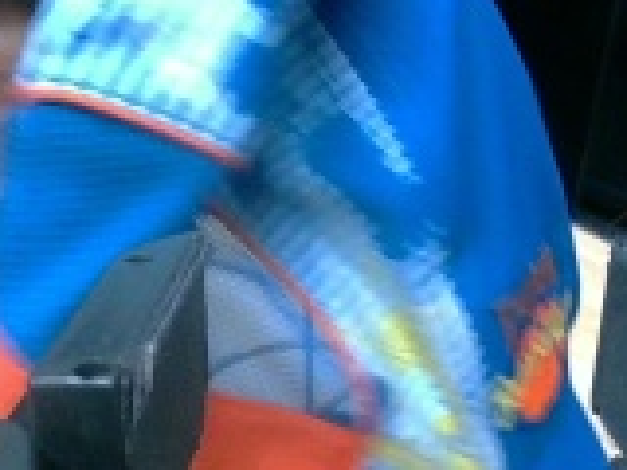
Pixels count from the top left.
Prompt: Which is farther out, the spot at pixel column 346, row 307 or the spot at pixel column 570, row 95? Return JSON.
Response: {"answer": "spot at pixel column 570, row 95"}

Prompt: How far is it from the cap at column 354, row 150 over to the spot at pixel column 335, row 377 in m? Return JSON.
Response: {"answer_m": 0.039}

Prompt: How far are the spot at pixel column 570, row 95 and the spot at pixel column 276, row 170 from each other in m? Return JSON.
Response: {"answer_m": 1.546}

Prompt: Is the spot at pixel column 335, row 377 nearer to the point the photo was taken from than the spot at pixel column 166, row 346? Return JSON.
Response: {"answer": false}

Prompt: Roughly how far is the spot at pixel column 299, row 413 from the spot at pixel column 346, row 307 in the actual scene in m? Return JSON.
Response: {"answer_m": 0.021}

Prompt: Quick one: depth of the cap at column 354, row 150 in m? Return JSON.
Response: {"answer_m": 0.144}

